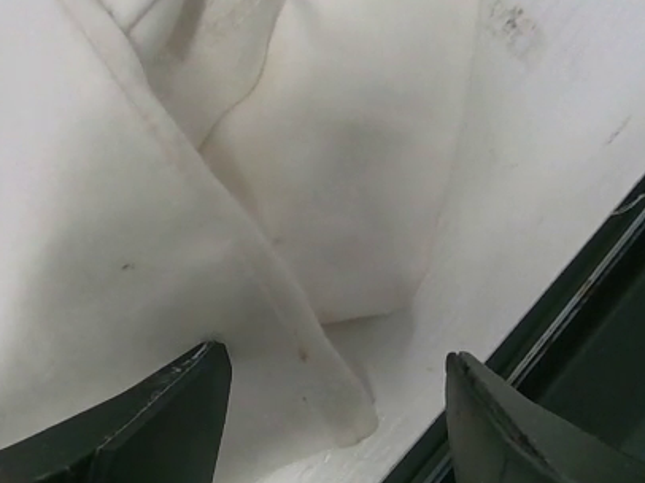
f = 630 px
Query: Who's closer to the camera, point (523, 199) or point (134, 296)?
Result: point (134, 296)
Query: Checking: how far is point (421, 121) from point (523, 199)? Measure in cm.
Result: 3.8
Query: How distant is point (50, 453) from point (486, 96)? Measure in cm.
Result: 13.3
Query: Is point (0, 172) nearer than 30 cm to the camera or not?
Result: yep
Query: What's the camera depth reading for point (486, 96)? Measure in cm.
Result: 16.6
